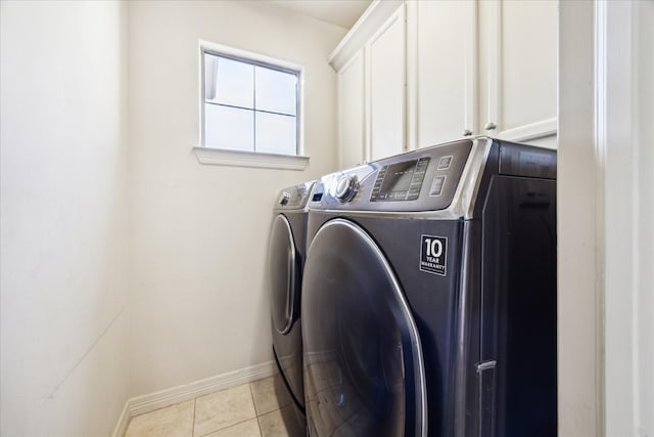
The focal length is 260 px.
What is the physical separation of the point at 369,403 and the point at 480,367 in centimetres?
24

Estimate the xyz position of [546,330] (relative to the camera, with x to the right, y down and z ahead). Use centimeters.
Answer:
(41, 21, 50)

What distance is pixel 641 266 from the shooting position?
0.90 ft

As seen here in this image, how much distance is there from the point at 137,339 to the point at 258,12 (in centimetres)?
207

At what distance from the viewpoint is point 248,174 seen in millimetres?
1673

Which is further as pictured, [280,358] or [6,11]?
[280,358]

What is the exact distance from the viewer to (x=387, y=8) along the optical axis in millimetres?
1344

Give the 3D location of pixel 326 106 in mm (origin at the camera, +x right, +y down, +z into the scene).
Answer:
(-4, -804, 1897)

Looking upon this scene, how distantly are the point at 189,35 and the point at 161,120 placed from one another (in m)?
0.53

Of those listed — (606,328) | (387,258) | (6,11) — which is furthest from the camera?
(6,11)

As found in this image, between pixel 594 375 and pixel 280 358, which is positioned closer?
pixel 594 375

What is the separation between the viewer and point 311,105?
185 centimetres

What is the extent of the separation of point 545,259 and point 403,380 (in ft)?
1.13

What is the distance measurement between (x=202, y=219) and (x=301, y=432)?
118 cm

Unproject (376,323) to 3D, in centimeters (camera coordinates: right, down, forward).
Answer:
(9, 20, 50)

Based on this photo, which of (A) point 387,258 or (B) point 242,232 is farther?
(B) point 242,232

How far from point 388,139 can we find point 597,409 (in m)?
1.27

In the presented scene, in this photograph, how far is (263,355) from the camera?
169 cm

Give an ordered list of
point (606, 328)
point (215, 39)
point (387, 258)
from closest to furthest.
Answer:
1. point (606, 328)
2. point (387, 258)
3. point (215, 39)

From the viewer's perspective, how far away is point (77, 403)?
2.82ft

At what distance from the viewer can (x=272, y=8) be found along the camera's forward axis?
1.72m

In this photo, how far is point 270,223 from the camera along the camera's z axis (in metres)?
1.72

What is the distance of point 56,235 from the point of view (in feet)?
2.56
